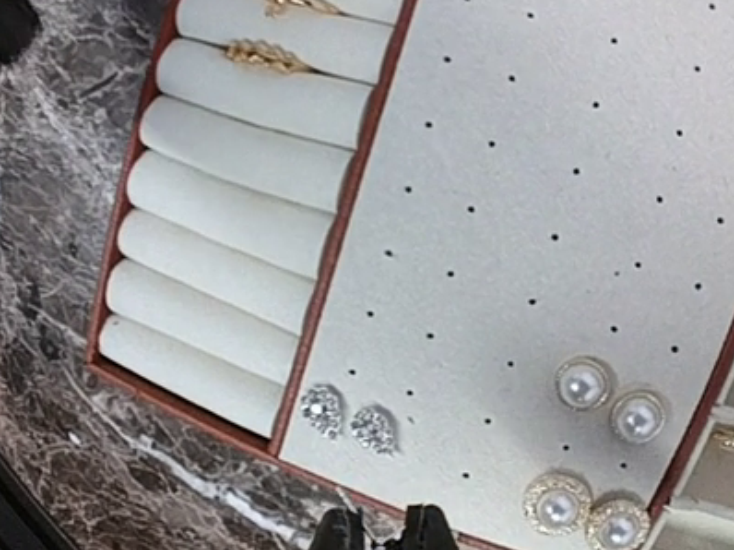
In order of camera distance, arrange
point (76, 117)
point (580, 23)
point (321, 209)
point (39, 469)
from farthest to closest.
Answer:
point (39, 469) > point (76, 117) > point (321, 209) > point (580, 23)

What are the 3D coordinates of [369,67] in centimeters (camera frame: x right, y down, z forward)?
(0.1, -4.5, 13.3)

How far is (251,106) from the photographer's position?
14.2 centimetres

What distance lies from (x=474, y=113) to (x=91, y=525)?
195 millimetres

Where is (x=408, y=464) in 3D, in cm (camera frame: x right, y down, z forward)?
(1.0, 4.4, 14.4)

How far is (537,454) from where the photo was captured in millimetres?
135

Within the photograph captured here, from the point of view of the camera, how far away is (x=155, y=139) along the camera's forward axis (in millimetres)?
150

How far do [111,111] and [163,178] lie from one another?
0.153 feet

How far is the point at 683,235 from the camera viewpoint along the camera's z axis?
12.0 cm

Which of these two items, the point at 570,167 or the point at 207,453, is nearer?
the point at 570,167

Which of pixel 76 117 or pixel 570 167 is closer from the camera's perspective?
pixel 570 167

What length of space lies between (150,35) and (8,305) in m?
0.110

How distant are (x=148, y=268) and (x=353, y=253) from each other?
5.6cm

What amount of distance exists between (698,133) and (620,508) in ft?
0.275

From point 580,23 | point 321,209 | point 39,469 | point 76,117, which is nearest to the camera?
point 580,23

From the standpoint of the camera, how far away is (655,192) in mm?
121

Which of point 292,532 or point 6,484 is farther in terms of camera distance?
point 6,484

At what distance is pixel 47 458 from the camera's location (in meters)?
0.209

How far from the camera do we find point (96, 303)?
16.2cm

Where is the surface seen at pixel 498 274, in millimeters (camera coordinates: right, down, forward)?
(28, 0, 132)

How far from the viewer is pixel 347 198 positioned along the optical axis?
139 millimetres

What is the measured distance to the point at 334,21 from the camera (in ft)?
0.437

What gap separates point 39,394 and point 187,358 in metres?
0.088
